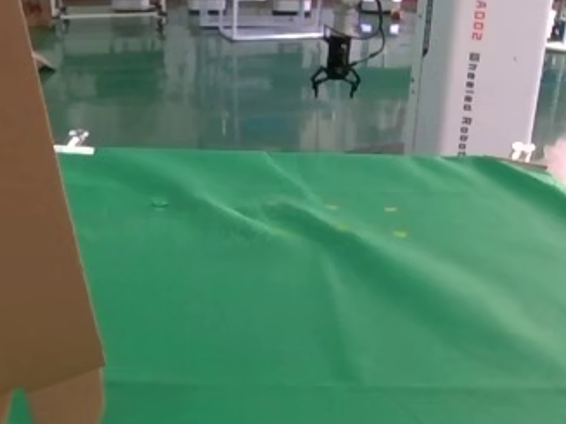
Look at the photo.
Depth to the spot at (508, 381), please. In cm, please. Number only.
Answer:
44.4
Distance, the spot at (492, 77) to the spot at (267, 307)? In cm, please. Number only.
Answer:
96.2
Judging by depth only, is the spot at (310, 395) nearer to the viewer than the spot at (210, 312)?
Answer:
Yes.
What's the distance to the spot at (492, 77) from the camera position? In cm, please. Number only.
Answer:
130.9
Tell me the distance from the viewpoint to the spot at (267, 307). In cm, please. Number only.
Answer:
50.0
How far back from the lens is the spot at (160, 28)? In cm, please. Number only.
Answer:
330.2
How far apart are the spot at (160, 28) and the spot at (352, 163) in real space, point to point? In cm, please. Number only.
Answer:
276.9
